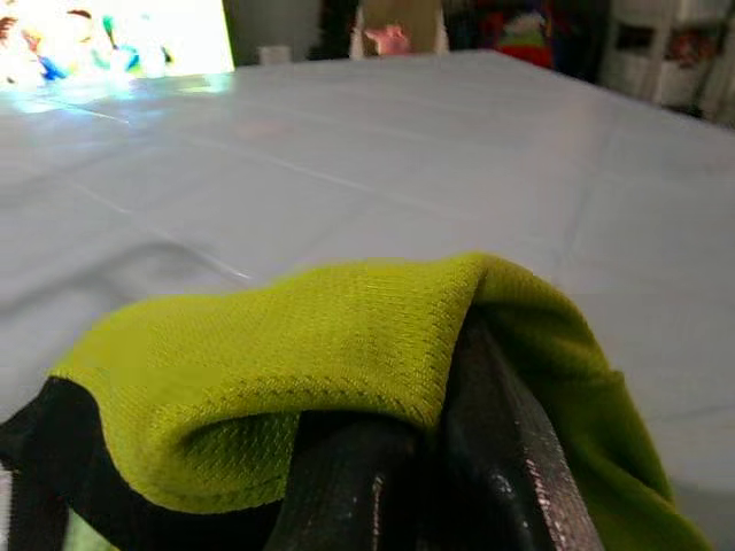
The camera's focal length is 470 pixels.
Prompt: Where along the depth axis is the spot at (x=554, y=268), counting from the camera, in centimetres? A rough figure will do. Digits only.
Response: 26

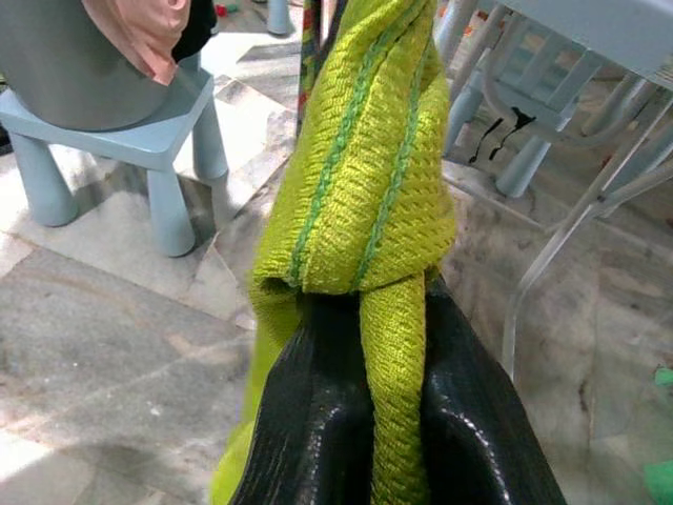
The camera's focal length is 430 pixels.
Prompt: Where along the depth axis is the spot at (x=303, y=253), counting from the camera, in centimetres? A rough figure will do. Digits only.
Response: 6

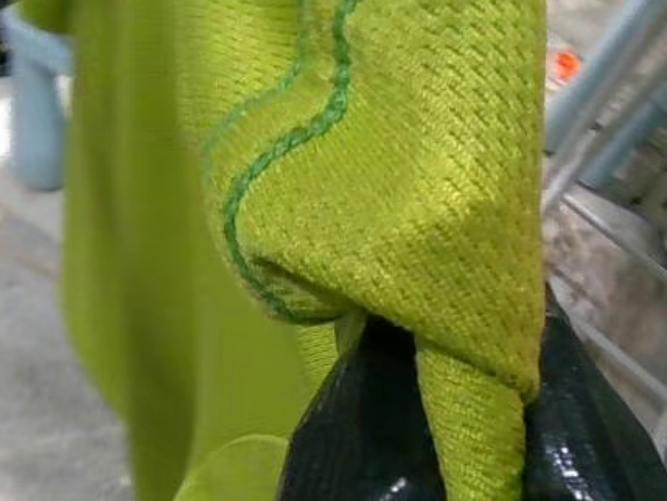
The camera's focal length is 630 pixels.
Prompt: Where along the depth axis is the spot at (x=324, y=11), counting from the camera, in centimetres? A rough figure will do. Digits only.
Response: 7

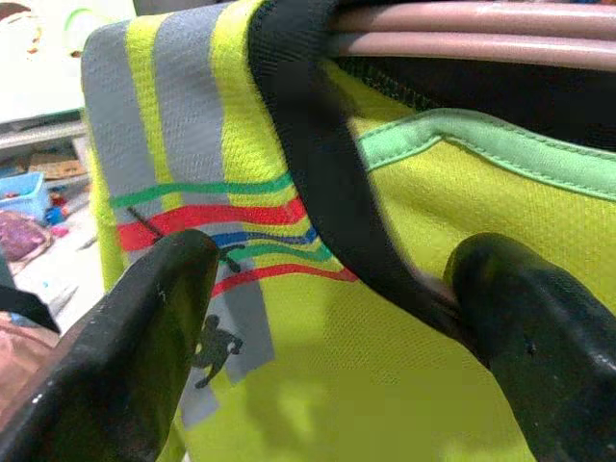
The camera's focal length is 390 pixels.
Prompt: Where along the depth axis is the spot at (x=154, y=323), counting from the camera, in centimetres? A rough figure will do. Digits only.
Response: 6

